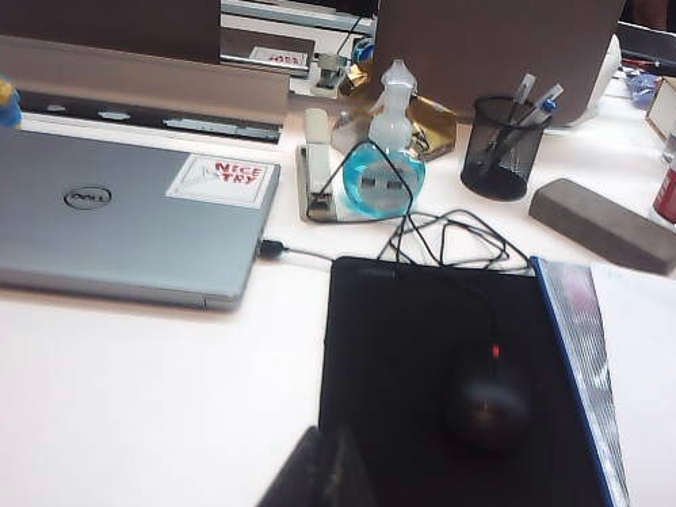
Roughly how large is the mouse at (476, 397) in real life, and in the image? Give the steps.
Actual size: about 6.3 cm
Edges: (445, 397), (531, 397)
Apparent size = 531 - 445 = 86 px
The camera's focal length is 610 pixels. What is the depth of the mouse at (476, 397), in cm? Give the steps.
Distance = focal length * actual size / apparent size = 610 * 6.3 / 86 = 44.7 cm
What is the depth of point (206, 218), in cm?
57.1
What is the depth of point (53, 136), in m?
0.655
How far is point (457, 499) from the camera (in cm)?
39.2
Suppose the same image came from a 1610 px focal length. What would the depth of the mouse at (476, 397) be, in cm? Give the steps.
Distance = focal length * actual size / apparent size = 1610 * 6.3 / 86 = 117.9 cm
